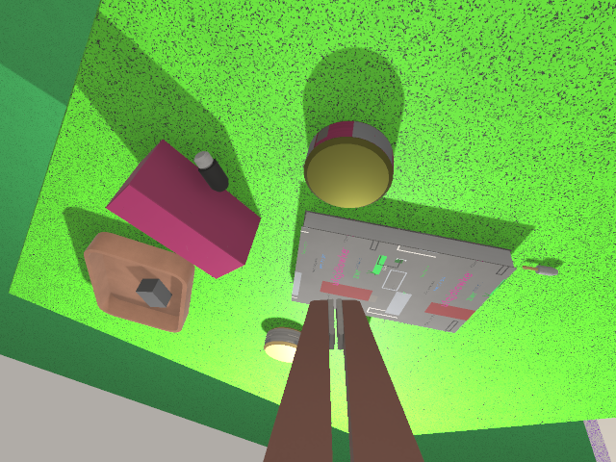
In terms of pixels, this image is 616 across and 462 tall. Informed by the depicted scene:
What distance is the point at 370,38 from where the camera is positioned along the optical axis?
0.277 meters

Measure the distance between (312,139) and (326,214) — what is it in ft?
0.342

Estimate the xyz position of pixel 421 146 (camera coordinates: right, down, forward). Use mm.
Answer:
(108, -80, 339)

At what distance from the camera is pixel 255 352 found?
2.550ft

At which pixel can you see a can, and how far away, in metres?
(349, 165), 0.325 metres

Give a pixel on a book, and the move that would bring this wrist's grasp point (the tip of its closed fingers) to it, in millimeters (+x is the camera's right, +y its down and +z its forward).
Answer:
(397, 270), offset (100, 22, 311)

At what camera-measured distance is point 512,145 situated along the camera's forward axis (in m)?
0.324

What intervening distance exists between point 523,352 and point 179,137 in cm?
61.9

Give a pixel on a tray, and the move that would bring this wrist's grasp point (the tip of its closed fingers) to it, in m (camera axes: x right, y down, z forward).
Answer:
[127,276], offset (-0.318, 0.050, 0.480)

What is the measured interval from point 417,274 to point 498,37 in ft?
0.872

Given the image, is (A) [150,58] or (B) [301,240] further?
(B) [301,240]

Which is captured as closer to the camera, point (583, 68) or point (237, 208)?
point (583, 68)

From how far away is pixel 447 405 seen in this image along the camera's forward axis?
2.726 ft

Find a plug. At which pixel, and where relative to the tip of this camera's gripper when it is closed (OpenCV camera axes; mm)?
(211, 171), offset (-112, -90, 248)

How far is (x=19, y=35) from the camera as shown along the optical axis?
104.3cm

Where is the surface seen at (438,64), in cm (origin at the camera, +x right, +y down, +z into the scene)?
(10.3, -13.2, 28.3)

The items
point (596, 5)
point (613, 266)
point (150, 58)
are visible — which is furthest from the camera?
point (613, 266)

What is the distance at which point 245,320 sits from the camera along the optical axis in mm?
668

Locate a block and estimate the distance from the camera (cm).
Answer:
(186, 212), 36.8 cm

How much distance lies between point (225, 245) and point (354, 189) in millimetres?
153

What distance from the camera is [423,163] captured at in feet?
1.157

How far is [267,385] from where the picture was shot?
3.041 ft
